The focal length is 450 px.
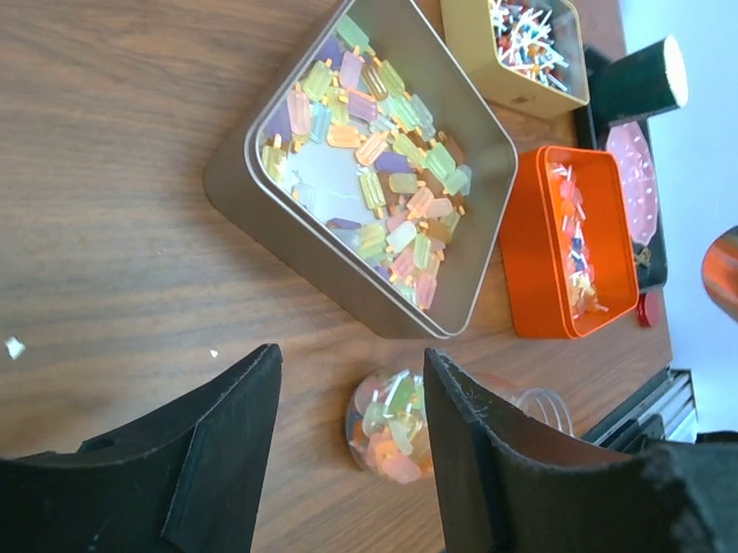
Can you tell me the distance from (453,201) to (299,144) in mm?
148

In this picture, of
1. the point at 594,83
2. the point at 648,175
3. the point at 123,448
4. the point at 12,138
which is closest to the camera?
the point at 123,448

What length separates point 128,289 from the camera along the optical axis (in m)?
0.22

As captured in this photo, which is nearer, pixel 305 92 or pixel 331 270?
pixel 331 270

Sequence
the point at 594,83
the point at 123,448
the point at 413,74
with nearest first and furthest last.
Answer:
the point at 123,448, the point at 413,74, the point at 594,83

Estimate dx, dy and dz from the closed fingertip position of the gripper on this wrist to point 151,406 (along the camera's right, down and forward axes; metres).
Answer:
(-0.105, 0.039, 0.077)

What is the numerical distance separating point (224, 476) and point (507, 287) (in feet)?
1.29

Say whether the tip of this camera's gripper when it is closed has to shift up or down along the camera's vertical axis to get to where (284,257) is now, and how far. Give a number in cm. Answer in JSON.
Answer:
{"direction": "up", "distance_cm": 3.8}

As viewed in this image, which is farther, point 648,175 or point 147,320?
point 648,175

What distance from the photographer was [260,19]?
28.9 centimetres

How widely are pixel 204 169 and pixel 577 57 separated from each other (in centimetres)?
47.1

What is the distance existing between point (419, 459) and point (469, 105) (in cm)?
26.5

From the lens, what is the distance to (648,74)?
524 millimetres

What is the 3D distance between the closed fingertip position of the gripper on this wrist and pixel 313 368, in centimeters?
14.9

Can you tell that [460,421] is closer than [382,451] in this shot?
Yes

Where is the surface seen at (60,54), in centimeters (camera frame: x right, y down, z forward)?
(-15.1, -10.8, 21.3)

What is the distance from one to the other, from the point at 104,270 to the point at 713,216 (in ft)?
2.94

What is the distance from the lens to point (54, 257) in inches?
8.01

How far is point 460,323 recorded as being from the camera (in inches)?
12.10

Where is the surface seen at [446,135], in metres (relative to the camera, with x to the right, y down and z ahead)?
(0.061, -0.125, 0.388)

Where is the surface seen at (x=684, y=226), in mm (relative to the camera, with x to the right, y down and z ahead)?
(546, -95, 789)

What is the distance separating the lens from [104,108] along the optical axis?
0.22 m

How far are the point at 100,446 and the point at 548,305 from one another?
0.41 metres

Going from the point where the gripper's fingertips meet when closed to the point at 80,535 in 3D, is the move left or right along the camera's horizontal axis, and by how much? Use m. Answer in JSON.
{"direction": "left", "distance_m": 0.026}

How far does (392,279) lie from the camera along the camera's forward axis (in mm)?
330

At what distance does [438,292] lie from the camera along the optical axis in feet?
1.14

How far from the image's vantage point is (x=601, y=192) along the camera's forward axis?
54.2 centimetres
